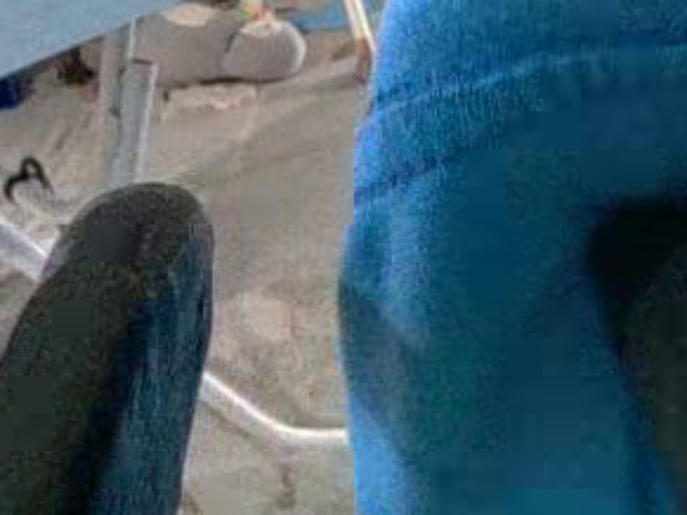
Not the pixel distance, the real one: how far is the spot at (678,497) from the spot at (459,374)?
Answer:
1.0 inches
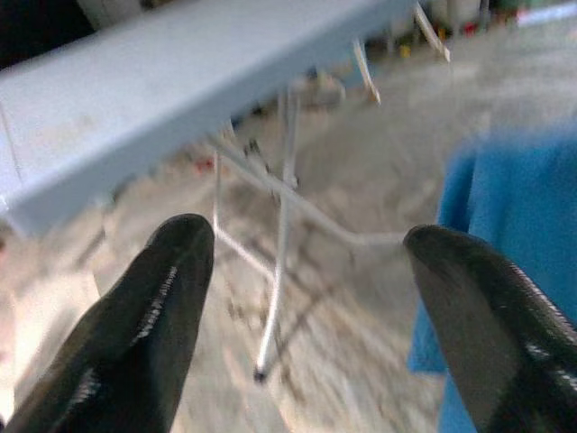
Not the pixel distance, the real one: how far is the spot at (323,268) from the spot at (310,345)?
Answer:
9.9 inches
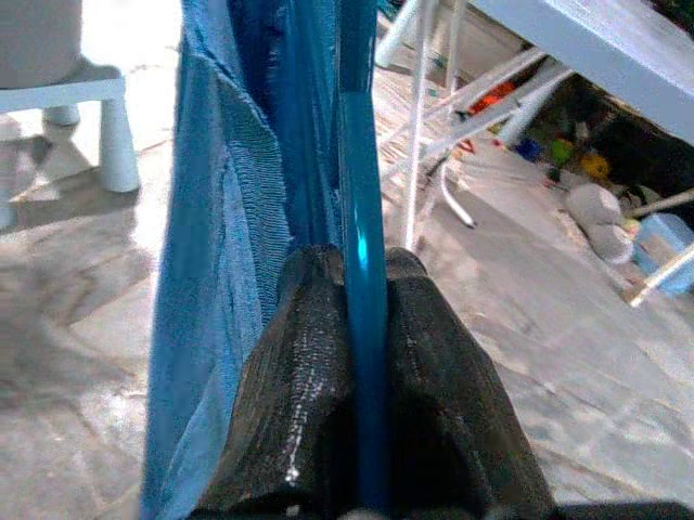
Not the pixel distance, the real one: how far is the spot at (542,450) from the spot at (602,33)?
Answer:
35.0 inches
